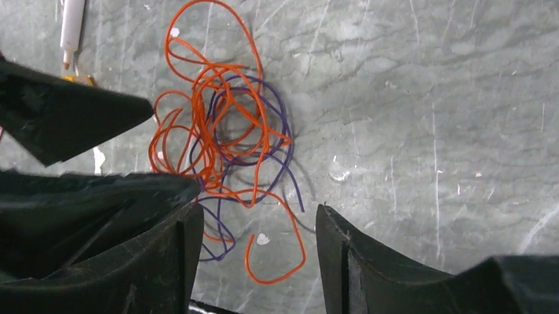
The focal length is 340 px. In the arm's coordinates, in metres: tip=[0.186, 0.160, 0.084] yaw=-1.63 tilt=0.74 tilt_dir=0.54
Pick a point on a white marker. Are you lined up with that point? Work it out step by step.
White marker: at (73, 15)
Going straight down, the gripper lands at: (321, 169)
Error right in the picture ≈ -0.206 m
Error up in the picture ≈ 0.104 m
Picture right, in the arm's axes = (cos(yaw), sin(yaw)) = (cos(-1.63), sin(-1.63)) = (-0.059, -0.998)
Picture up, in the arm's axes = (-sin(yaw), cos(yaw)) = (0.998, -0.059)
Move = error right · picture right + error up · picture up = -0.206 · (-0.059, -0.998) + 0.104 · (0.998, -0.059) = (0.116, 0.199) m
Goal = tip + move = (0.186, 0.160) + (0.116, 0.199) = (0.302, 0.359) m
Distance to move = √(0.116² + 0.199²) = 0.230 m
Lined up (within 0.02 m)? 0.230 ≥ 0.02, so no
